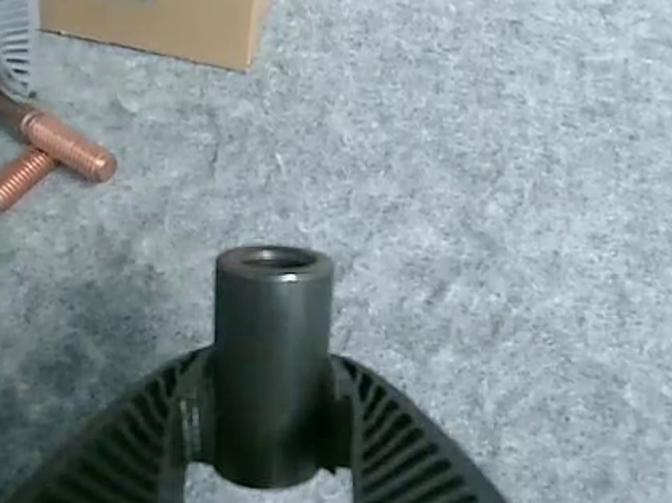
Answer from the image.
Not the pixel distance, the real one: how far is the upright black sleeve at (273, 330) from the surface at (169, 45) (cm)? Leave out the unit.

16.3

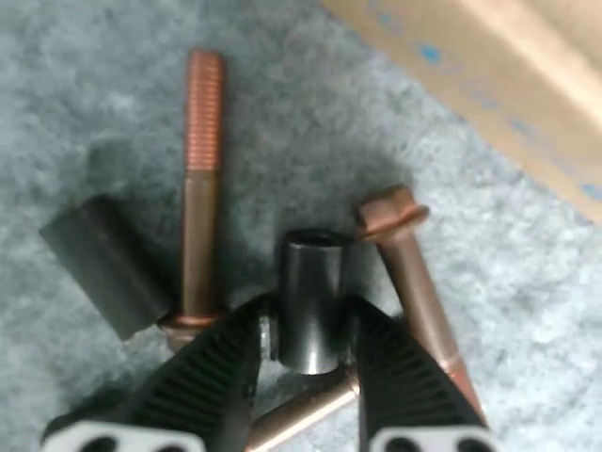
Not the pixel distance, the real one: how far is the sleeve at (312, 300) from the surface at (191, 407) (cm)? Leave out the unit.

3.6

